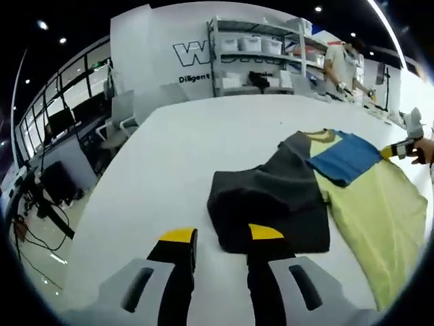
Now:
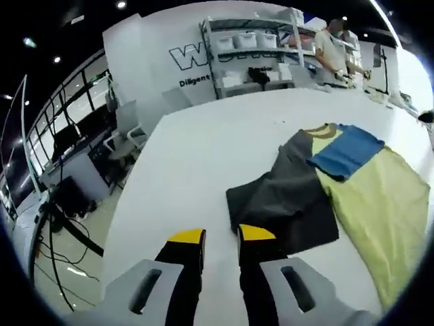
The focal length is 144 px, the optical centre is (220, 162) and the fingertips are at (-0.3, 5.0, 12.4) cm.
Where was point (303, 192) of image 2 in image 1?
[300, 193]
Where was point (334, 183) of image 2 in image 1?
[334, 187]
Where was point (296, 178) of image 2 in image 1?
[293, 178]
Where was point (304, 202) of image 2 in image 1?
[300, 205]
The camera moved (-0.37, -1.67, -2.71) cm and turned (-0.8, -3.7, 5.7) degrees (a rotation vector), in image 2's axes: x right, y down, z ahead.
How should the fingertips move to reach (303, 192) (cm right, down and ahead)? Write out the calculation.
Match in image 1: (300, 193)
Lens distortion: too large to triangulate
Depth ≈ 19.0 cm
Right of the camera ≈ 12.7 cm
Down from the camera ≈ 4.5 cm
From the fingertips = (right, down, depth) − fingertips = (12.7, 4.5, 19.0) − (-0.3, 5.0, 12.4) = (13.0, -0.5, 6.6) cm
Between the fingers? no
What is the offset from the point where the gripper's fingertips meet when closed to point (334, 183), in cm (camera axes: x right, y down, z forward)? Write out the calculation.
Match in image 1: (334, 187)
Lens distortion: too large to triangulate
Depth ≈ 18.6 cm
Right of the camera ≈ 19.5 cm
Down from the camera ≈ 3.4 cm
From the fingertips = (right, down, depth) − fingertips = (19.5, 3.4, 18.6) − (-0.3, 5.0, 12.4) = (19.8, -1.6, 6.2) cm
Between the fingers? no
